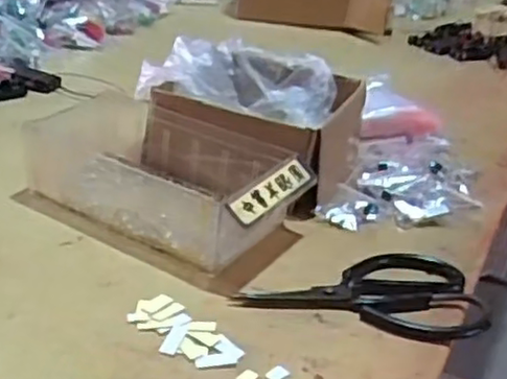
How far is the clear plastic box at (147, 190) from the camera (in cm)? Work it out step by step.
Edge pixels: (30, 123), (274, 234)
True size ≈ 24.5 cm
Apparent size = sqrt((274 - 30)^2 + (234 - 123)^2) = 268 px
Focal length ≈ 700 px
Depth = focal length * true size / apparent size = 700 * 24.5 / 268 = 64.0 cm
